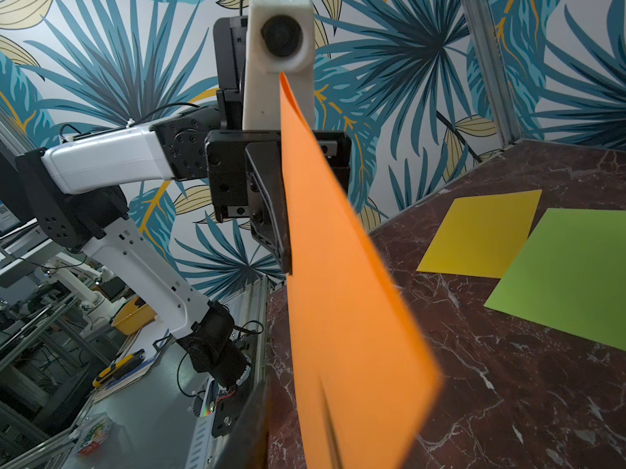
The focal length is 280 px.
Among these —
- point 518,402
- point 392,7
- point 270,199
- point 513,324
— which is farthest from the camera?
point 392,7

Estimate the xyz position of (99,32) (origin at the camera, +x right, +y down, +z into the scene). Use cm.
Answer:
(-44.3, -38.9, 56.7)

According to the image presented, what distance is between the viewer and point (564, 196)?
482 mm

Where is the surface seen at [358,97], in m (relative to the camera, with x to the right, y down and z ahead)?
(0.106, -0.303, 0.680)

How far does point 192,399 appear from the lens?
1.839 ft

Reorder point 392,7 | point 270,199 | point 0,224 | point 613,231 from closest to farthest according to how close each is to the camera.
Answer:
1. point 270,199
2. point 613,231
3. point 392,7
4. point 0,224

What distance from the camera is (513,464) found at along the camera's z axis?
0.878 feet

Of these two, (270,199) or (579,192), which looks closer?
(270,199)

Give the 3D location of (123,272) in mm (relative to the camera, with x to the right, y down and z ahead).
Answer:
(-278, 52, 407)

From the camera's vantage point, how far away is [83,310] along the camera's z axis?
1.19m

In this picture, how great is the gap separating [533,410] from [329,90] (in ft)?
2.07

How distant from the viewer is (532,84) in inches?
24.34

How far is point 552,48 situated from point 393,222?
41.5 centimetres

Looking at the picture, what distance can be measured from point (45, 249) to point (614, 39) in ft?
4.38

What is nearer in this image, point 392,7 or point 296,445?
point 296,445

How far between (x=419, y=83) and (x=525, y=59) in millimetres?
204

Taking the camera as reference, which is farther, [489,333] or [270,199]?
[489,333]

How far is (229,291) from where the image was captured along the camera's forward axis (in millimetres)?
842

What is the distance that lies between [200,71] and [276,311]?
0.53m

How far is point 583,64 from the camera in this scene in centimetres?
50.6

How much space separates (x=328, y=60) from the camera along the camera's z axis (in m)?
0.64

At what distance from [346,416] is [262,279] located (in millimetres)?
769

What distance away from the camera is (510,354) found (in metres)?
0.34
